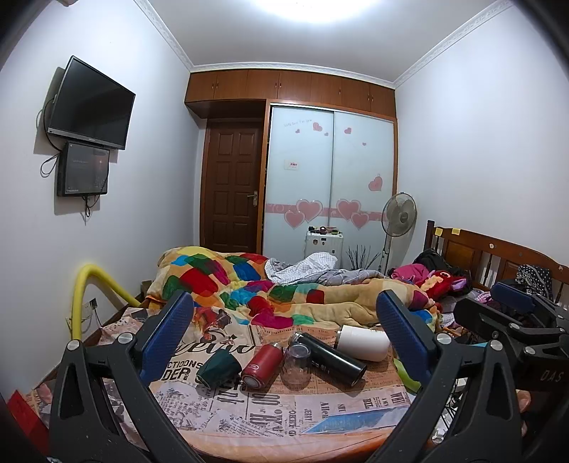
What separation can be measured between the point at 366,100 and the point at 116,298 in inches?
123.24

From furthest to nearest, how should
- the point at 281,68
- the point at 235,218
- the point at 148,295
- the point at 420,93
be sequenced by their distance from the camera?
the point at 235,218, the point at 281,68, the point at 420,93, the point at 148,295

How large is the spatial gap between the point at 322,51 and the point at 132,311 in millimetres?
2586

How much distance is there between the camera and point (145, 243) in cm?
169.7

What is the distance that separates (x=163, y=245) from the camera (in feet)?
6.72

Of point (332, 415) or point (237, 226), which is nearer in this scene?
point (332, 415)

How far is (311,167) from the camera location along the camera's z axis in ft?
7.50

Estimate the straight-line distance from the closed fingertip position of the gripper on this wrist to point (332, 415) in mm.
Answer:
393

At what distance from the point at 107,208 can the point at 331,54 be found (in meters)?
2.46

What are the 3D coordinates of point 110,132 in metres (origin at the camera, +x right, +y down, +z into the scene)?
(-1.120, -0.624, 0.961)

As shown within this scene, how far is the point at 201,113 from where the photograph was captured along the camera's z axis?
250.9 cm

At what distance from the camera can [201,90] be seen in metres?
2.06

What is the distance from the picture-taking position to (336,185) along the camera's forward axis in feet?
7.58

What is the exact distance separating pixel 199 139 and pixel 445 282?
10.478 ft

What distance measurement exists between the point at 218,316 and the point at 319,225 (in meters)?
1.82

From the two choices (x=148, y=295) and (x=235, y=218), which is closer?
(x=148, y=295)

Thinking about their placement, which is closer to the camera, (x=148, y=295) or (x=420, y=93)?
(x=148, y=295)

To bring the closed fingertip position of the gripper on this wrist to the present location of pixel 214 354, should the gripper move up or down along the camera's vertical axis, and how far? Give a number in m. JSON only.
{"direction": "down", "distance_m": 0.242}

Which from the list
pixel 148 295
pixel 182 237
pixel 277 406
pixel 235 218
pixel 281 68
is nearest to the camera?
pixel 277 406

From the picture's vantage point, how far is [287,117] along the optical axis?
2.20 meters

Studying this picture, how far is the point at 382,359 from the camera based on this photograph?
43.8 cm

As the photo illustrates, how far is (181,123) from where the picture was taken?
7.036ft

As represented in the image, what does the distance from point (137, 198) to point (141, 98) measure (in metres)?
0.86

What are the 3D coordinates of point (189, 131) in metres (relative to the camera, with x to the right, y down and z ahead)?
(-1.226, -1.252, 2.394)

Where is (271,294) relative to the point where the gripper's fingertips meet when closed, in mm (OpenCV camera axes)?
(-64, 270, 866)

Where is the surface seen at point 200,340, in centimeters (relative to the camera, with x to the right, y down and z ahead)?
(-27.9, 36.4, 61.4)

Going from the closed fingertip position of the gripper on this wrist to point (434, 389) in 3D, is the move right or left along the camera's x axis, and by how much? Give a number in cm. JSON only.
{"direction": "right", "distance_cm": 4.7}
